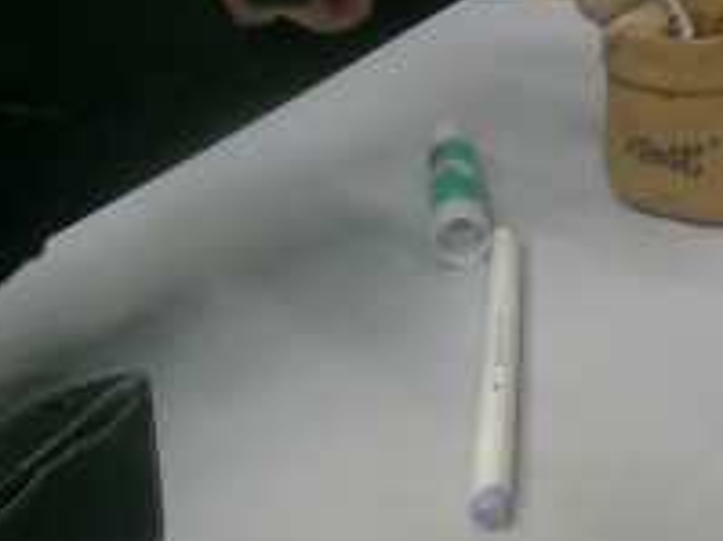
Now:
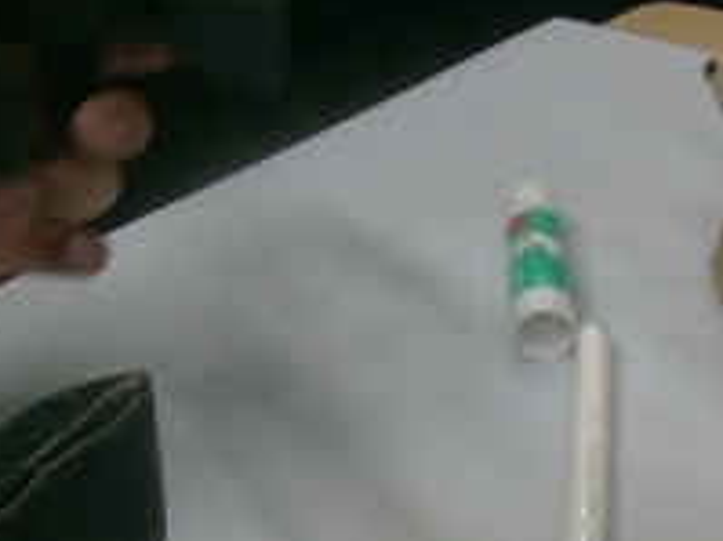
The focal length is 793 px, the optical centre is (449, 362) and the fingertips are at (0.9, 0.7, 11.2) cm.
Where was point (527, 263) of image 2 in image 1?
[443, 183]
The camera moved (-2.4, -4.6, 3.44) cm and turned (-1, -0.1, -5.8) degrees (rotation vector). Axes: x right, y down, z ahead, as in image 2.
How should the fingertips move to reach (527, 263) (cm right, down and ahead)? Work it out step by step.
In image 1: (443, 183)
Lens distortion: small
With the camera's turn undone = (443, 183) rotated by (1, 0.1, 5.8) degrees = (463, 169)
Shift in y = 169 - 263 = -94 px
Pixels from centre = 169 - 362 = -193 px
Depth = (focal length * move down - pixels from centre * move ahead) / shift = (793 * (-4.6) - (-193) * 3.44) / (-94) = (-3647.8 - (-663.92)) / (-94) = -2983.88 / (-94) = 31.7 cm
Right of the camera = (x - centre x) * depth / focal length = (527 - 449) * 31.7 / 793 = 3.1 cm
Down from the camera = (y - centre y) * depth / focal length = (263 - 362) * 31.7 / 793 = -4.0 cm
From the fingertips = (right, down, depth) - fingertips = (3.1, -4.0, 31.7) - (0.9, 0.7, 11.2) = (2.2, -4.7, 20.5) cm
Between the fingers? no
